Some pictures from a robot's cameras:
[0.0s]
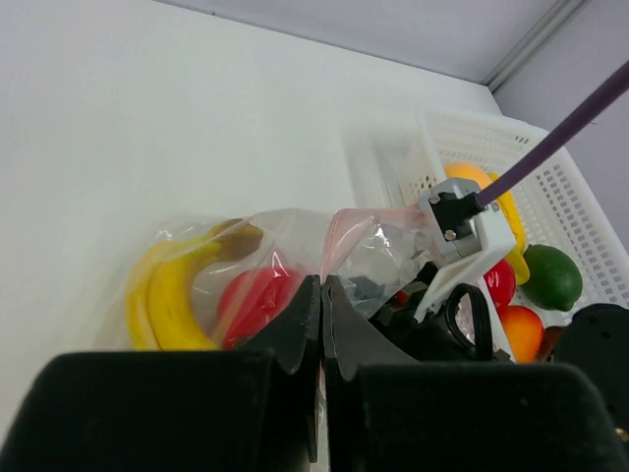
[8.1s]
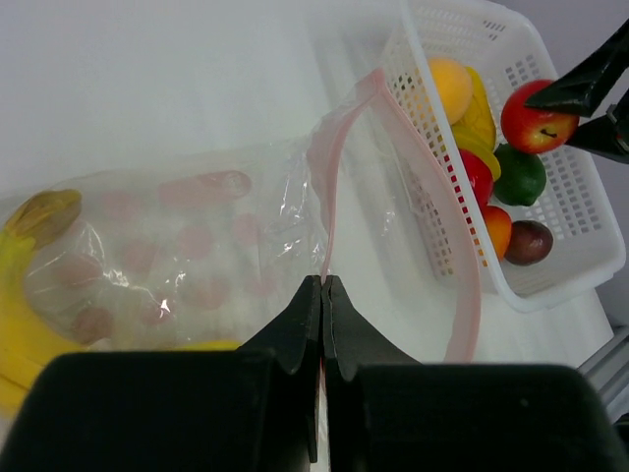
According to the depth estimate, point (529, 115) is 41 centimeters from the camera.
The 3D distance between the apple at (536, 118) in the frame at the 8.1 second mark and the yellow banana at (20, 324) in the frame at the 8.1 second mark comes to 48 centimeters.
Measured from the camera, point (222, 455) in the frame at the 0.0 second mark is 3 centimeters away.
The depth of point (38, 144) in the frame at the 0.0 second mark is 34 centimeters.
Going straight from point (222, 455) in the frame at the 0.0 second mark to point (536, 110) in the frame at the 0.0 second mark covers 84 centimeters.
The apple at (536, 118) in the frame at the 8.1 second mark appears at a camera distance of 40 centimeters.
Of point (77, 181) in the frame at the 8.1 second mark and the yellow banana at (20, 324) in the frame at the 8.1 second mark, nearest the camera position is the yellow banana at (20, 324) in the frame at the 8.1 second mark.
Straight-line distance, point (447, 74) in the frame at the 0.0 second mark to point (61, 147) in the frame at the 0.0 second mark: 67 centimeters.
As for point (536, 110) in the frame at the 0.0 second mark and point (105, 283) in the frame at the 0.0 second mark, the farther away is point (536, 110) in the frame at the 0.0 second mark.
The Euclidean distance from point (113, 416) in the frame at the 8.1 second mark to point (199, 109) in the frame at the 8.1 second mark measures 35 centimeters.
